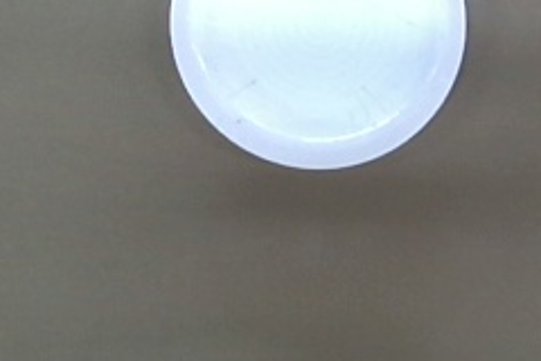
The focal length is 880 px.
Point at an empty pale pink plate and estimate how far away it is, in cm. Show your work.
Location: (316, 23)
Edge pixels: (170, 23), (465, 23)
Span in the image = 465 - 170 = 295 px
Actual span ≈ 18.3 cm
Distance = focal length * actual span / span in the image = 880 * 18.3 / 295 = 54.6 cm
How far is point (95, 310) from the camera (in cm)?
59.7
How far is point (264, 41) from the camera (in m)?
0.553
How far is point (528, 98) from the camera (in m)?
0.571
